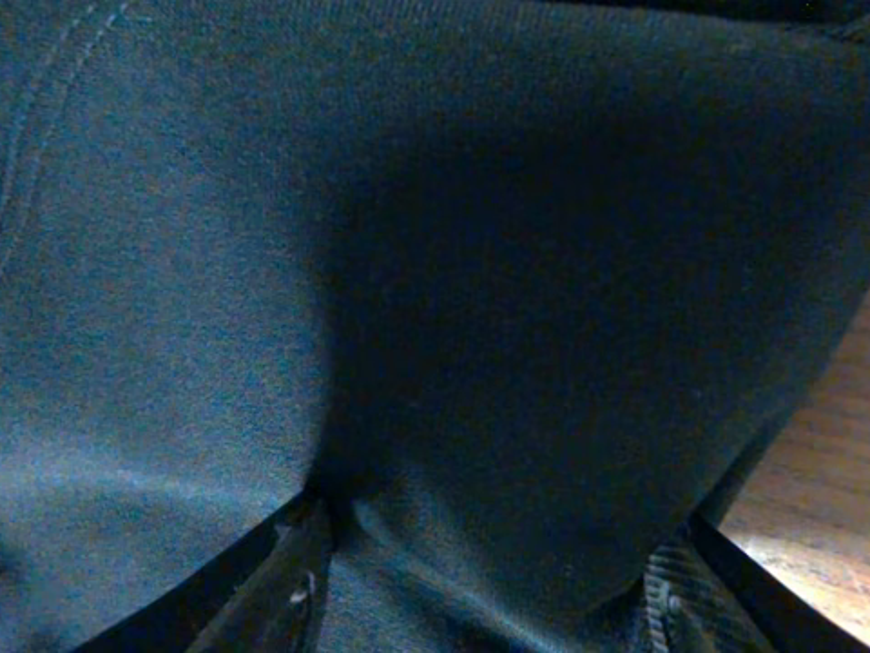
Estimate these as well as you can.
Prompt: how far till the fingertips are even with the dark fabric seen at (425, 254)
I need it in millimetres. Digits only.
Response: 9

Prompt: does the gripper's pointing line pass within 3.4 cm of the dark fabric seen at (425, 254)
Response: No

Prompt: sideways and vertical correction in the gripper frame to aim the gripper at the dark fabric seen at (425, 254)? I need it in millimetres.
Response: left by 9 and up by 45

